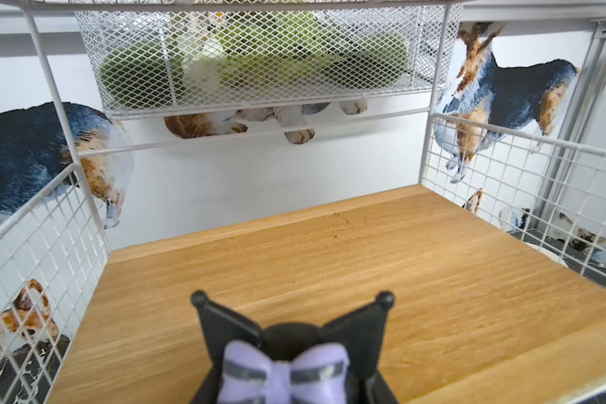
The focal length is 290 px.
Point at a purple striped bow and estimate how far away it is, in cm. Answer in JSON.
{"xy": [264, 385], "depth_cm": 6.1}
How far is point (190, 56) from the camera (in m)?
0.263
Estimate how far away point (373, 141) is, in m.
0.496
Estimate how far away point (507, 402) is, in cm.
11.8
